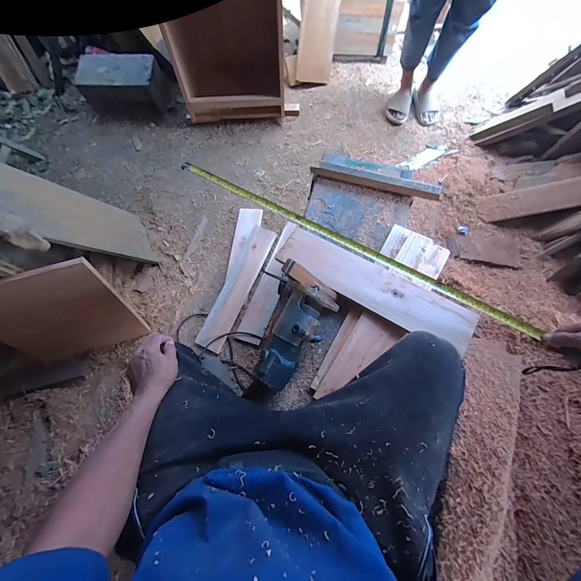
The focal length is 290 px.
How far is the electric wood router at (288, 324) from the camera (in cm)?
57.4
